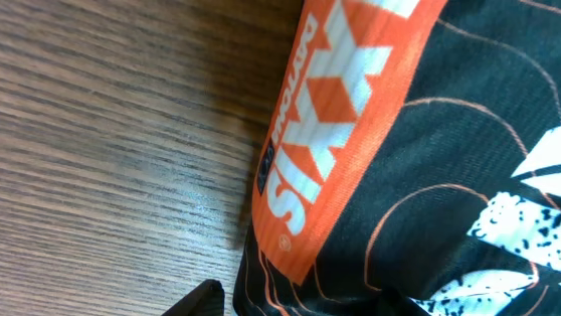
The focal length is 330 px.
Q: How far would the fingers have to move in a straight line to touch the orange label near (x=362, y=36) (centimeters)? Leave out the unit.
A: 7.2
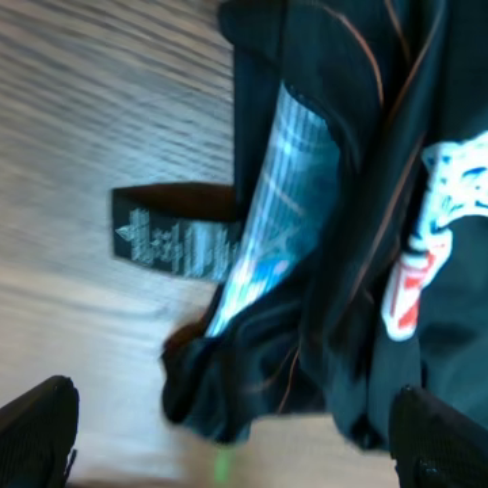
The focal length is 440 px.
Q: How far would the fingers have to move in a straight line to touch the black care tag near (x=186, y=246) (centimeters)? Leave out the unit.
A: 6.6
